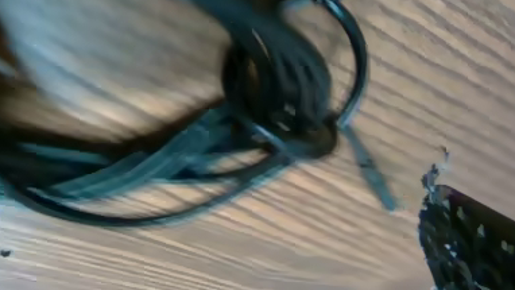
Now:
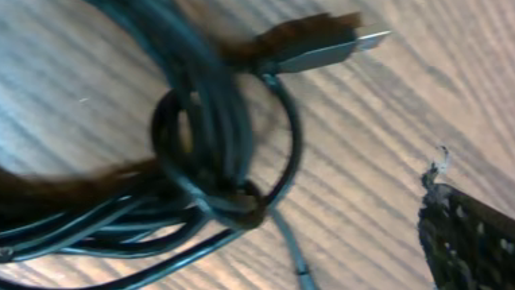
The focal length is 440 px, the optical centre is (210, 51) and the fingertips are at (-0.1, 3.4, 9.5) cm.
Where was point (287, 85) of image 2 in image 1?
[347, 6]
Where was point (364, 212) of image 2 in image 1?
[424, 106]
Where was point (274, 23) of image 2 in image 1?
out of view
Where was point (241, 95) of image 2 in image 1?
[301, 22]
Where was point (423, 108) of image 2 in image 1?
[488, 2]
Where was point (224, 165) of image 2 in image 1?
[301, 108]
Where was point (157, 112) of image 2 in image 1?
[226, 63]
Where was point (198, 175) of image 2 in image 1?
[271, 118]
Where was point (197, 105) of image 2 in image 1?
[266, 58]
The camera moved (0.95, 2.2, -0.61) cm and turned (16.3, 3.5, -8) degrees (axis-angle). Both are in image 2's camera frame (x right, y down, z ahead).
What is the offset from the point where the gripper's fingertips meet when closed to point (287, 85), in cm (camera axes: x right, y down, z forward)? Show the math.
In image 1: (347, 6)
Lens distortion: small
With the camera's turn undone = (347, 6) rotated by (-16.3, -3.5, 8) degrees = (316, 149)
Shift in y = 149 − 85 = 64 px
Pixels from centre = 149 − 51 = 98 px
Depth = (focal length × move down − pixels from centre × move ahead) / shift = (440 × 2.2 − 98 × (-0.61)) / 64 = (968 − (-59.78)) / 64 = 1027.78 / 64 = 16.1 cm
Right of the camera = (x − centre x) × depth / focal length = (287 − 210) × 16.1 / 440 = 2.8 cm
Down from the camera = (y − centre y) × depth / focal length = (85 − 51) × 16.1 / 440 = 1.2 cm
Offset = (right, down, depth) − fingertips = (2.8, 1.2, 16.1) − (-0.1, 3.4, 9.5) = (2.9, -2.2, 6.6) cm
Between the fingers? no
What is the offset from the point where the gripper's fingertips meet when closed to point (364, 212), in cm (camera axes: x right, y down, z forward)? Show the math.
In image 1: (424, 106)
Lens distortion: small
With the camera's turn undone = (424, 106) rotated by (-16.3, -3.5, 8) degrees = (390, 268)
Shift in y = 268 − 212 = 56 px
Pixels from centre = 268 − 51 = 217 px
Depth = (focal length × move down − pixels from centre × move ahead) / shift = (440 × 2.2 − 217 × (-0.61)) / 56 = (968 − (-132.37)) / 56 = 1100.37 / 56 = 19.6 cm
Right of the camera = (x − centre x) × depth / focal length = (364 − 210) × 19.6 / 440 = 6.9 cm
Down from the camera = (y − centre y) × depth / focal length = (212 − 51) × 19.6 / 440 = 7.2 cm
Offset = (right, down, depth) − fingertips = (6.9, 7.2, 19.6) − (-0.1, 3.4, 9.5) = (7.0, 3.8, 10.1) cm
Between the fingers? no
